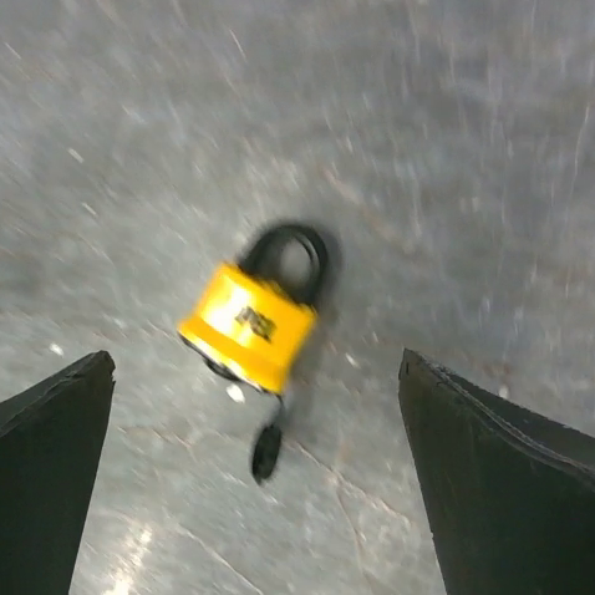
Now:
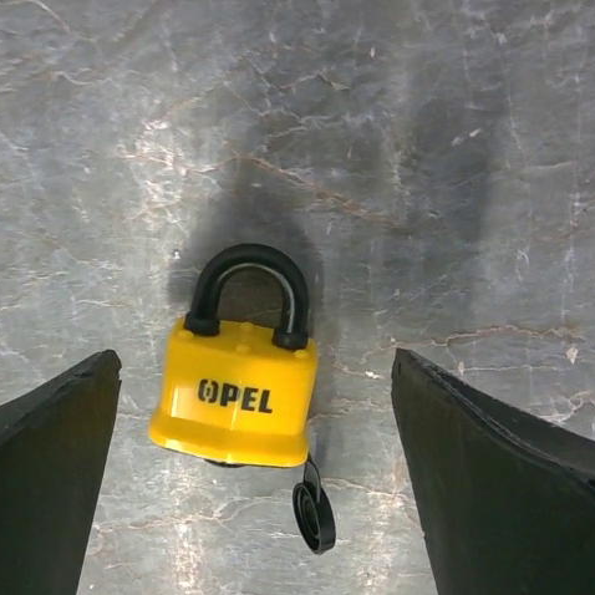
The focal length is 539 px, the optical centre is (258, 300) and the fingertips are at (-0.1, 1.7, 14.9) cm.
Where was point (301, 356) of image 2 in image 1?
[305, 309]
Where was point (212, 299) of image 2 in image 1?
[258, 254]
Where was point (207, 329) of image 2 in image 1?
[249, 268]
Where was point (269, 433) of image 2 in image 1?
[263, 358]
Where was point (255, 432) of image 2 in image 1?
[254, 352]
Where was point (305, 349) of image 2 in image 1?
[310, 307]
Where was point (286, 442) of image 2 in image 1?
[273, 369]
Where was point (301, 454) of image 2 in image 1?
[280, 384]
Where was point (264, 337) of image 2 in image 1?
[285, 290]
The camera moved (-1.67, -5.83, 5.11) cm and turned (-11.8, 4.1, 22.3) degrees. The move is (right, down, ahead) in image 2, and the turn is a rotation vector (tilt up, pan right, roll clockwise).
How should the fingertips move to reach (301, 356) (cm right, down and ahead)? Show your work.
Match in image 1: (305, 309)
Lens distortion: small
Without the rotation = (305, 309) rotated by (11.8, -4.1, -22.3) degrees = (246, 188)
Disparity in y = 188 - 356 = -168 px
Pixels from centre = 188 - 300 = -112 px
Depth = (focal length * move down - pixels from centre * move ahead) / disparity = (539 * (-5.83) - (-112) * 5.11) / (-168) = (-3142.37 - (-572.32)) / (-168) = -2570.05 / (-168) = 15.3 cm
Right of the camera = (x - centre x) * depth / focal length = (301 - 258) * 15.3 / 539 = 1.2 cm
Down from the camera = (y - centre y) * depth / focal length = (356 - 300) * 15.3 / 539 = 1.6 cm
From the fingertips = (right, down, depth) - fingertips = (1.2, 1.6, 15.3) - (-0.1, 1.7, 14.9) = (1.3, -0.1, 0.4) cm
Between the fingers? yes
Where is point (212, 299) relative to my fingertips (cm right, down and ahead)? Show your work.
Match in image 1: (258, 254)
Lens distortion: small
Without the rotation = (258, 254) rotated by (11.8, -4.1, -22.3) degrees = (179, 152)
Disparity in y = 152 - 299 = -147 px
Pixels from centre = 152 - 300 = -148 px
Depth = (focal length * move down - pixels from centre * move ahead) / disparity = (539 * (-5.83) - (-148) * 5.11) / (-147) = (-3142.37 - (-756.28)) / (-147) = -2386.09 / (-147) = 16.2 cm
Right of the camera = (x - centre x) * depth / focal length = (212 - 258) * 16.2 / 539 = -1.4 cm
Down from the camera = (y - centre y) * depth / focal length = (299 - 300) * 16.2 / 539 = 0.0 cm
From the fingertips = (right, down, depth) - fingertips = (-1.4, 0.0, 16.2) - (-0.1, 1.7, 14.9) = (-1.3, -1.7, 1.3) cm
Between the fingers? no
